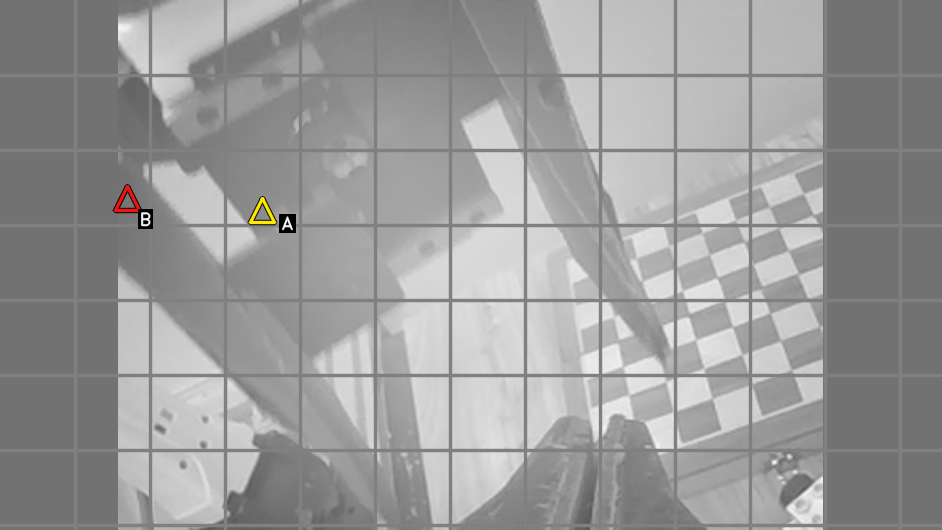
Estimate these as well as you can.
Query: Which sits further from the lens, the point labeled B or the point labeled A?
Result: point labeled A
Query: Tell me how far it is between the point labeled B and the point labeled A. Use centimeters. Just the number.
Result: 4.9
